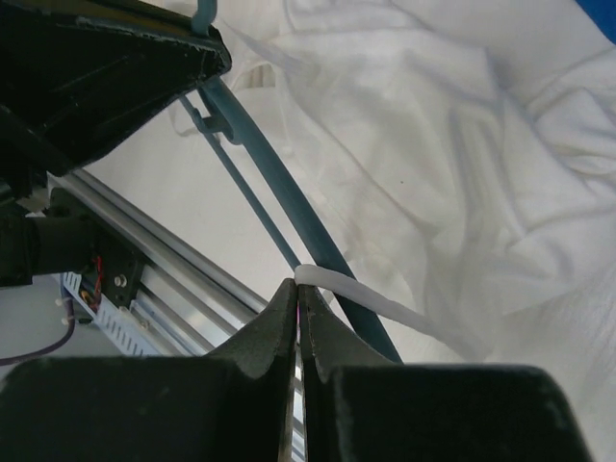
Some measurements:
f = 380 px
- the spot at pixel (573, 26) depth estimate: 191 millimetres
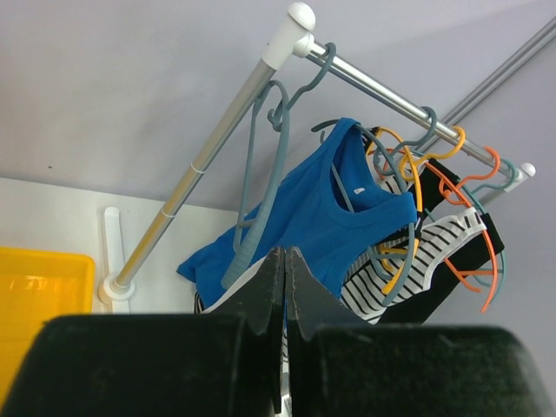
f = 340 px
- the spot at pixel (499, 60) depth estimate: 811 millimetres
